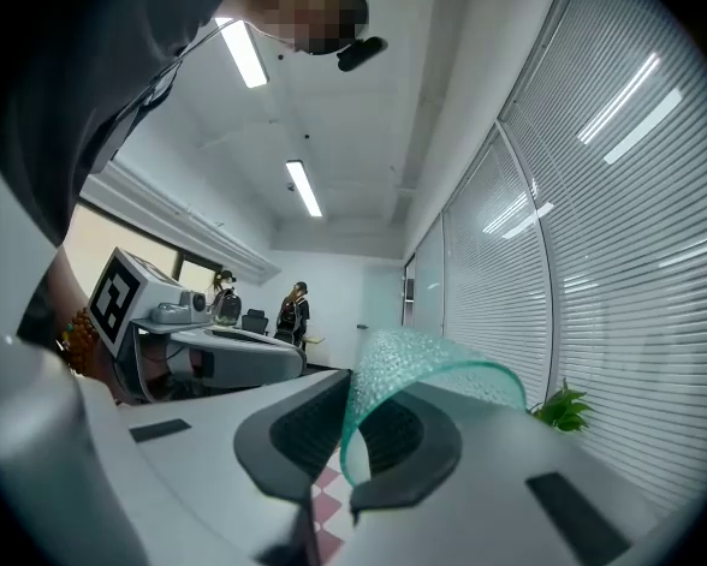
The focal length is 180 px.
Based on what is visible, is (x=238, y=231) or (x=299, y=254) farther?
(x=299, y=254)

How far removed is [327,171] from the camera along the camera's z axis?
280.6cm

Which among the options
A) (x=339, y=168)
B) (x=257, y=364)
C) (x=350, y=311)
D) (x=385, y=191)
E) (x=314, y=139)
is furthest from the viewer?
(x=350, y=311)

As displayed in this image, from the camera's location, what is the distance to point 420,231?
2.628 metres

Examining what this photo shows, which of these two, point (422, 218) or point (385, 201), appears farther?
point (385, 201)

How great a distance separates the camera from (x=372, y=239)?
4.109 m

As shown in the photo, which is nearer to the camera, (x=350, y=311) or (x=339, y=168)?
(x=339, y=168)

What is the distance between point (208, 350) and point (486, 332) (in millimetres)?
1253

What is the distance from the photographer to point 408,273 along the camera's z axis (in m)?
3.800

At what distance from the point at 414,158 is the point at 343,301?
2.947m

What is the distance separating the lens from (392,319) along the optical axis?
3662mm

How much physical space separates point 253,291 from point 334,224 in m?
2.511

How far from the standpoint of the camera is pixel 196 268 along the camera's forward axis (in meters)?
2.546

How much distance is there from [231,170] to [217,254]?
4.898ft

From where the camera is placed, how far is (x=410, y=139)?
6.412ft

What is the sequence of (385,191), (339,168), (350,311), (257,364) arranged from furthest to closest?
(350,311)
(385,191)
(339,168)
(257,364)

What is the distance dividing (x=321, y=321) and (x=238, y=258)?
210.6 cm

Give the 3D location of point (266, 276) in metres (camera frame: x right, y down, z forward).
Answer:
(-2.063, -0.144, 4.074)

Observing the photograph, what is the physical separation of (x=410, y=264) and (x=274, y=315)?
3.138m

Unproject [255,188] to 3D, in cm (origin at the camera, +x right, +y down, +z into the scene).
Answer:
(-196.3, -190.1, 316.0)

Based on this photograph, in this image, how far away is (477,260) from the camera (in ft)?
3.678

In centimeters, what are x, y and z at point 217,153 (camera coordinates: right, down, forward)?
(-214.7, -203.9, 210.4)

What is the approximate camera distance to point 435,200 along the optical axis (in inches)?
78.09
